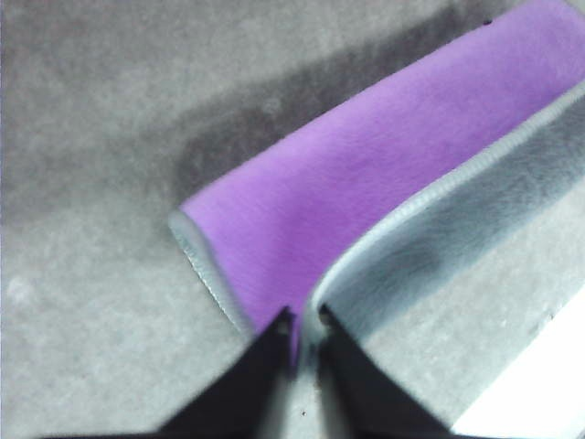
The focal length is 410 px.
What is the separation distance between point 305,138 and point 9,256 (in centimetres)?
12.1

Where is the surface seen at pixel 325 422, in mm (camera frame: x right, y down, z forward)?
(5, 46, 94)

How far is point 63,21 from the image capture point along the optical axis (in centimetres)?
14.4

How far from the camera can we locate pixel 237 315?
16.2 centimetres

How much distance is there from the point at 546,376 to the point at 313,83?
37.7 centimetres

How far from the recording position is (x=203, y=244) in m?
0.161

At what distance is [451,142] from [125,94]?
0.445ft

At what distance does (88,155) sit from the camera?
15.9 cm

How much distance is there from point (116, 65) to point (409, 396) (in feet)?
0.489

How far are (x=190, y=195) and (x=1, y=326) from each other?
3.42 inches

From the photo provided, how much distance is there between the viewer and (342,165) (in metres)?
0.172

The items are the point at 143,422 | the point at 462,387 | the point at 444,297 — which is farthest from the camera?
the point at 462,387

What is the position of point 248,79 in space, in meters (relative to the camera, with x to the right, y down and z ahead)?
(-0.024, -0.061, 0.181)

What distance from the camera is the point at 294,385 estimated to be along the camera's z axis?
0.378 ft

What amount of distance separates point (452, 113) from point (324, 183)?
68mm

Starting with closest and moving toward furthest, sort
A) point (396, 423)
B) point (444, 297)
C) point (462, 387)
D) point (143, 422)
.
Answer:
point (396, 423)
point (143, 422)
point (444, 297)
point (462, 387)

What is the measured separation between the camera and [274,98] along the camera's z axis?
189mm

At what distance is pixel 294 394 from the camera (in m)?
0.243

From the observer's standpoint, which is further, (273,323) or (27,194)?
(27,194)

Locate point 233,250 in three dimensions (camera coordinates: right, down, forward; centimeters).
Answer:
(-2.7, 1.2, 16.0)

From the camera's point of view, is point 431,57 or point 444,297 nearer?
point 431,57

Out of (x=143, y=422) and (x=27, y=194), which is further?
(x=143, y=422)

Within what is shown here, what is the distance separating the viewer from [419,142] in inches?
7.10
